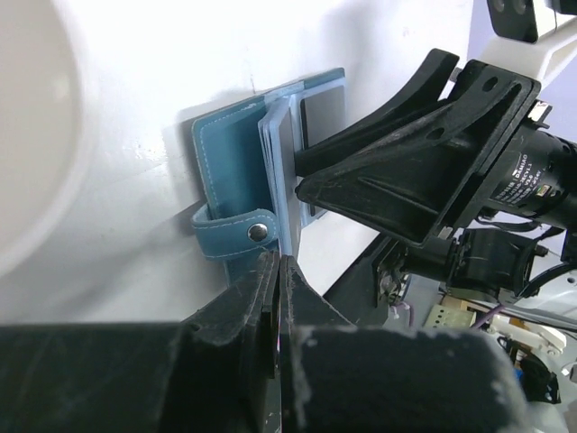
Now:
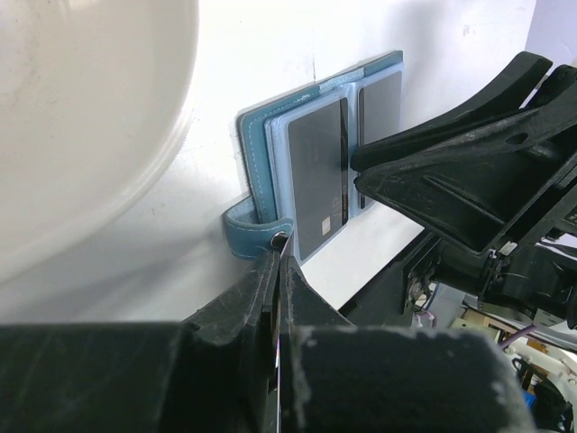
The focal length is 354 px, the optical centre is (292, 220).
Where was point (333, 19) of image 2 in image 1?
[264, 32]
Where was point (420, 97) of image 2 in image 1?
[366, 97]
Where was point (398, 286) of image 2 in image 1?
[368, 281]
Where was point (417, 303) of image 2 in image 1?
[391, 295]
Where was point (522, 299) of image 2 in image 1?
[485, 280]
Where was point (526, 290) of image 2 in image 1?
[489, 271]
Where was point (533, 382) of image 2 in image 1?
[518, 358]
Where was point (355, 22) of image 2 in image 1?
[288, 32]
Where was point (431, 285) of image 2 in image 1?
[405, 276]
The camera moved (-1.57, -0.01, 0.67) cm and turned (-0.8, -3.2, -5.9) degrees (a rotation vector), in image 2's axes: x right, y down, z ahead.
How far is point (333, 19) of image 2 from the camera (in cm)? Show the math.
Same point in image 1: (264, 32)
Lens distortion: small
Corrected for the turn = (264, 32) rotated by (0.8, 3.2, 5.9) degrees = (303, 25)
Parallax in x = 303 - 333 = -30 px
Pixels from centre = 303 - 292 = 11 px
Depth = (focal length * move right - pixels from centre * move ahead) / parallax = (354 * (-1.57) - 11 * 0.67) / (-30) = (-555.78 - 7.37) / (-30) = -563.15 / (-30) = 18.8 cm
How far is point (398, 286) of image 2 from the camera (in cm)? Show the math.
Same point in image 1: (368, 281)
Lens distortion: small
Corrected for the turn = (368, 281) rotated by (0.8, 3.2, 5.9) degrees = (382, 285)
Parallax in x = 382 - 398 = -16 px
Pixels from centre = 382 - 292 = 90 px
Depth = (focal length * move right - pixels from centre * move ahead) / parallax = (354 * (-1.57) - 90 * 0.67) / (-16) = (-555.78 - 60.3) / (-16) = -616.08 / (-16) = 38.5 cm
